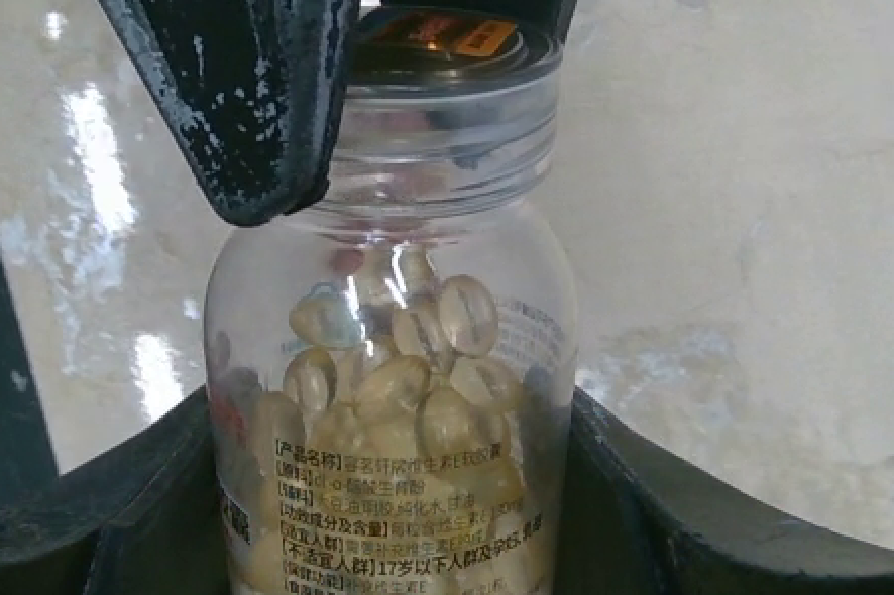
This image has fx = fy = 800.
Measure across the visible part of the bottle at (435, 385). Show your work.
Actual size ≈ 4.7 cm
Edges: (208, 385), (572, 385)
Size in pixels = 572 − 208 = 364 px
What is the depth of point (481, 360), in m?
0.090
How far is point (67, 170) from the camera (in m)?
0.344
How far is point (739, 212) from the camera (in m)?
0.359
